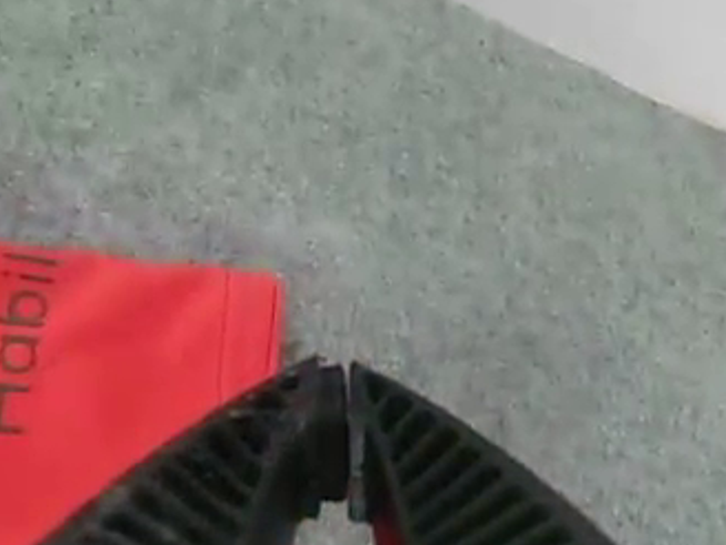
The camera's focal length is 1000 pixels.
far object the spot at pixel [532, 218] vs the spot at pixel [295, 344]:
spot at pixel [532, 218]
Euclidean the spot at pixel [23, 38]–the spot at pixel [534, 251] (mm):
239
estimated depth of the spot at pixel [534, 251] (mm):
470
camera-nearest of the spot at pixel [439, 200] and the spot at pixel [32, 100]:
spot at pixel [32, 100]
